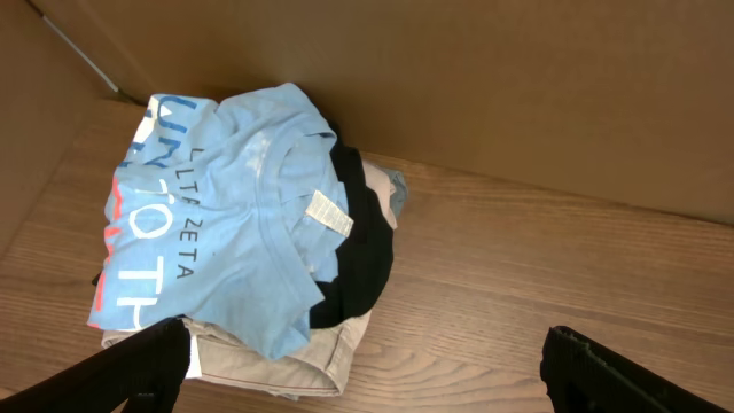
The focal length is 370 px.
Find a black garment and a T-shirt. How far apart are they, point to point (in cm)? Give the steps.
Black garment: at (352, 291), depth: about 35.8 cm
T-shirt: at (215, 242), depth: about 32.0 cm
Gap in the image plane: about 12.7 cm
Depth gap = 35.8 - 32.0 = 3.8 cm
Total distance = sqrt(gap in the image plane^2 + depth gap^2) = sqrt(12.7^2 + 3.8^2) = 13.3 cm
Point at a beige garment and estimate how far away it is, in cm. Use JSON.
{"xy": [310, 373], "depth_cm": 37.2}
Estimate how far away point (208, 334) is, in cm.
37.3
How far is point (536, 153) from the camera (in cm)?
45.0
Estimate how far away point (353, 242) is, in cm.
36.6
